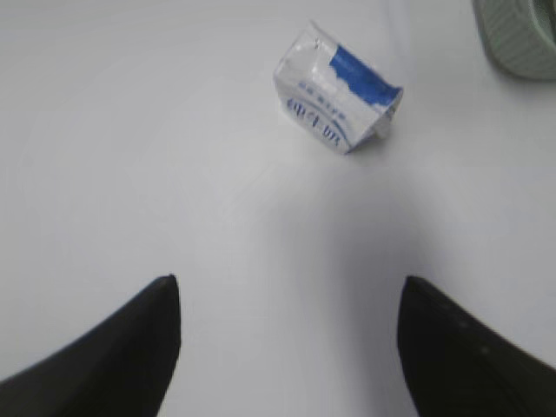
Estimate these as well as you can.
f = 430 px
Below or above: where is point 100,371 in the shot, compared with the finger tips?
In the shot, point 100,371 is below the finger tips.
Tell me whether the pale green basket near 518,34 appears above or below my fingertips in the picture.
The pale green basket near 518,34 appears above the fingertips in the picture.
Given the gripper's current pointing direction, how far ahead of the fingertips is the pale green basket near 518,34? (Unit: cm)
The approach-axis offset between the TCP and the pale green basket near 518,34 is 19.0cm.
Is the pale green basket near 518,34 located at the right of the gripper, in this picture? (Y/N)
Y
